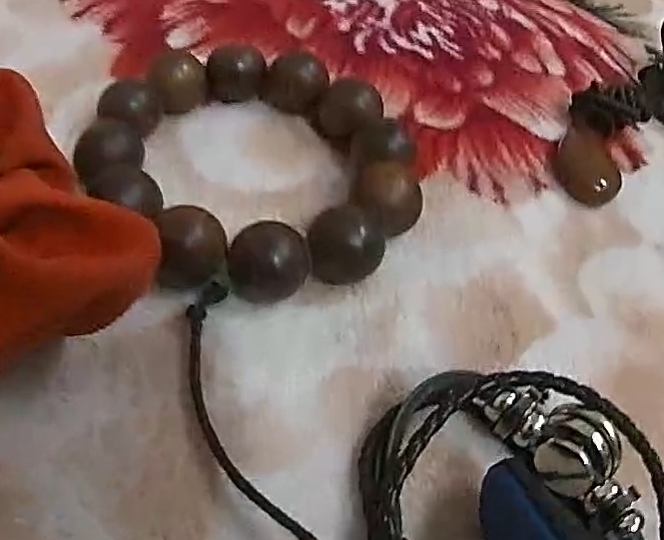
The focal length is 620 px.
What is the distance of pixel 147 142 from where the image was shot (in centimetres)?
17.1

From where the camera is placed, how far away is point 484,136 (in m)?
0.201

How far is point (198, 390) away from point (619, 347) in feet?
0.359

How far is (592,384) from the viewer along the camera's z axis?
0.142 meters

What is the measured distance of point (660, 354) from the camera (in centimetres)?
15.4

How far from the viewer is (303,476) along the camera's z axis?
0.385 feet

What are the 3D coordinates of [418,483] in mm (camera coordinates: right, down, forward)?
(19, 43, 119)

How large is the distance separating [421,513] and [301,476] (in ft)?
0.084

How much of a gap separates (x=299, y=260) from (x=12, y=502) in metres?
0.081

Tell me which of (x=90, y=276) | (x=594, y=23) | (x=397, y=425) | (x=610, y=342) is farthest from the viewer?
(x=594, y=23)

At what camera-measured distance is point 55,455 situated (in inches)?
4.32

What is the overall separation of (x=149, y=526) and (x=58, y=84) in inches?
5.73

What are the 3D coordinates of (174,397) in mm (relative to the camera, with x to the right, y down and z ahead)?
(-32, 27, 123)

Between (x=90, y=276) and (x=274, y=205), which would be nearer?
(x=90, y=276)

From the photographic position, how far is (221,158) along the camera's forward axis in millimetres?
172

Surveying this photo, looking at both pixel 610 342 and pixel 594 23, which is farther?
pixel 594 23

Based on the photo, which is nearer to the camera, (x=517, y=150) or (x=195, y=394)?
(x=195, y=394)

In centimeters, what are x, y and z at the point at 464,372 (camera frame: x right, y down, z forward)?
(2.9, 2.1, 12.8)

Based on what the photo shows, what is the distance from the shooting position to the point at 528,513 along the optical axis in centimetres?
9.5

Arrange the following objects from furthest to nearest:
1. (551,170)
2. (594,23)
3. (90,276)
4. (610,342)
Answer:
(594,23) → (551,170) → (610,342) → (90,276)

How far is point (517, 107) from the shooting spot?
0.218 meters

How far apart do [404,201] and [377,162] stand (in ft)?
0.052

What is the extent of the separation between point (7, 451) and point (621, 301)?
161mm
